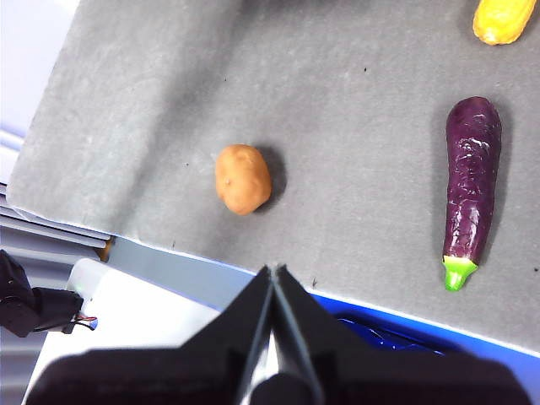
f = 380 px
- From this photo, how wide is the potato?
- Roughly 6.2 centimetres.
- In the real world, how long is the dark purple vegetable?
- Roughly 15.0 centimetres.
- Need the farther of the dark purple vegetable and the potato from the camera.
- The potato.
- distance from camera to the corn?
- Roughly 33.7 centimetres.
